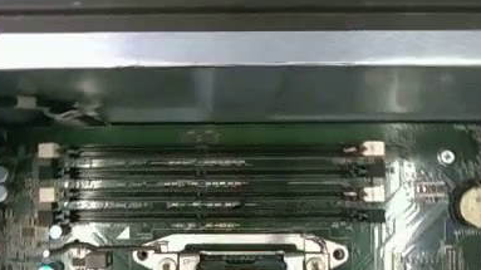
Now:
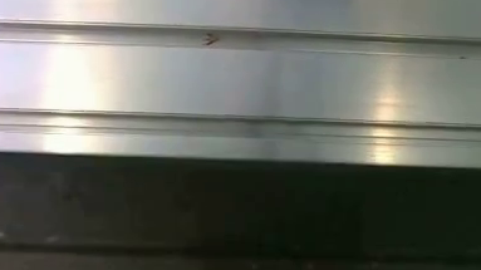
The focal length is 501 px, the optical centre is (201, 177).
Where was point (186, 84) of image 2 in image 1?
hidden
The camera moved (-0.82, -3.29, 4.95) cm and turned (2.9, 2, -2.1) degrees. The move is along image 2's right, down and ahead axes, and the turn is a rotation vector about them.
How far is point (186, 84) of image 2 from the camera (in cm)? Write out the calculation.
Match in image 1: hidden, so can't triangulate
Depth ≈ 22.7 cm
